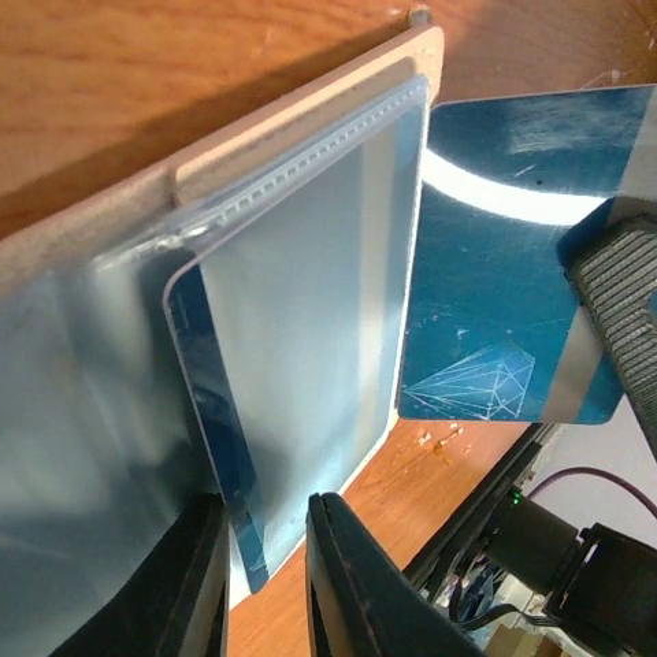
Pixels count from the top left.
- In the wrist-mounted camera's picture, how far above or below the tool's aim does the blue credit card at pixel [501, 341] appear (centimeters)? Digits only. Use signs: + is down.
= -2.0
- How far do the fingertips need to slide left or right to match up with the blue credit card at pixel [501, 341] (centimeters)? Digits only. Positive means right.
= 5.2
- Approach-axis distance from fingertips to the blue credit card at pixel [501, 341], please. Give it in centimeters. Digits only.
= 3.5
